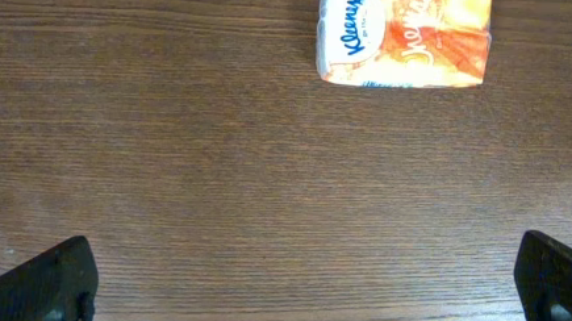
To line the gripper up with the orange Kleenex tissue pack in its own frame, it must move 1.9 centimetres up.
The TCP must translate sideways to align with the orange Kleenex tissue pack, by 4.2 centimetres to the right.
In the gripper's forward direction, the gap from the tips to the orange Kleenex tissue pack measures 11.3 centimetres.
